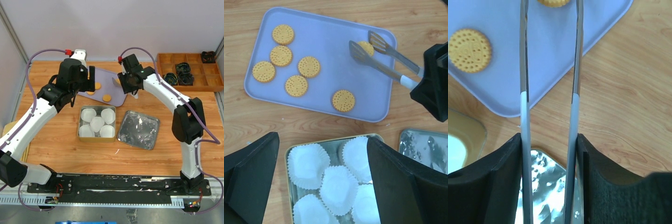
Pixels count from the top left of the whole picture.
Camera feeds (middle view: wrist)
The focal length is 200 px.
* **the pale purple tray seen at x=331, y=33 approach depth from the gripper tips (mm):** 358
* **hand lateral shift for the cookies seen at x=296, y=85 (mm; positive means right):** -60
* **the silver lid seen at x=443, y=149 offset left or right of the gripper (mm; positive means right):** 255
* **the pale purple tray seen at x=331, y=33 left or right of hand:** right
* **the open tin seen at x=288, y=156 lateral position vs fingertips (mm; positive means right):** -68
